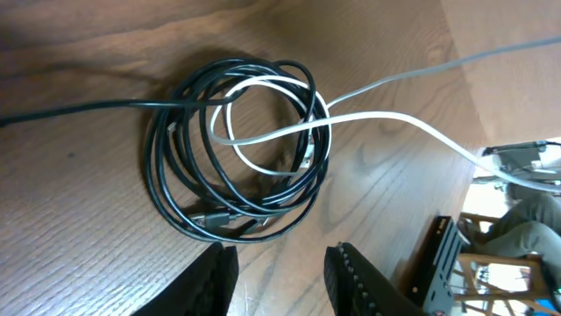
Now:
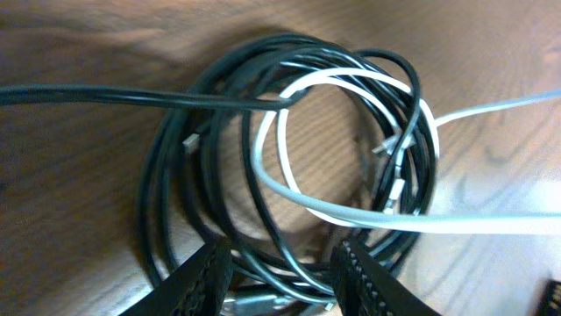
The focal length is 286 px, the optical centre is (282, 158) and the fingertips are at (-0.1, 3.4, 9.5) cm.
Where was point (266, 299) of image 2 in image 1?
[223, 216]
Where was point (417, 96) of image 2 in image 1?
[313, 90]
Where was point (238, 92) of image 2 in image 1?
[197, 96]
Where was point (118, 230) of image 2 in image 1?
[135, 179]
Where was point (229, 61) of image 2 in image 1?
[190, 78]
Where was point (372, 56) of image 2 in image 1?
[286, 65]
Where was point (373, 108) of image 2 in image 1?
[290, 98]
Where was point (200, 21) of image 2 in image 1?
[170, 53]
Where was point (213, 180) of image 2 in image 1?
[186, 148]
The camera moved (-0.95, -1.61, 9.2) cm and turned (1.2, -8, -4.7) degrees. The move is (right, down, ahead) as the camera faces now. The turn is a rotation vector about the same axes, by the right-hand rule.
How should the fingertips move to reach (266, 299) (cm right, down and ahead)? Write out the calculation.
Match in image 1: (223, 216)
Lens distortion: small
Without the rotation = (223, 216) rotated by (-1.2, 8, 4.7) degrees = (259, 218)
Shift in y = 218 − 299 = -81 px
Pixels from centre = 218 − 158 = 60 px
Depth = (focal length × move down − pixels from centre × move ahead) ÷ shift = (286 × (-1.61) − 60 × 9.2) ÷ (-81) = (-460.46 − 552) ÷ (-81) = -1012.46 ÷ (-81) = 12.5 cm
Right of the camera = (x − centre x) × depth ÷ focal length = (266 − 282) × 12.5 ÷ 286 = -0.7 cm
Down from the camera = (y − centre y) × depth ÷ focal length = (299 − 158) × 12.5 ÷ 286 = 6.2 cm
Offset = (right, down, depth) − fingertips = (-0.7, 6.2, 12.5) − (-0.1, 3.4, 9.5) = (-0.6, 2.8, 3.0) cm
Would closing now pinch that exact spot? no
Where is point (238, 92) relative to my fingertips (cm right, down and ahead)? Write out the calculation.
Match in image 1: (197, 96)
Lens distortion: small
Without the rotation = (197, 96) rotated by (-1.2, 8, 4.7) degrees = (244, 99)
Shift in y = 99 − 92 = 7 px, too small to triangulate
Depth ≈ 12.4 cm
Right of the camera = (x − centre x) × depth ÷ focal length = (238 − 282) × 12.4 ÷ 286 = -1.9 cm
Down from the camera = (y − centre y) × depth ÷ focal length = (92 − 158) × 12.4 ÷ 286 = -2.9 cm
Offset = (right, down, depth) − fingertips = (-1.9, -2.9, 12.4) − (-0.1, 3.4, 9.5) = (-1.8, -6.3, 2.9) cm
Would closing now pinch that exact spot? no
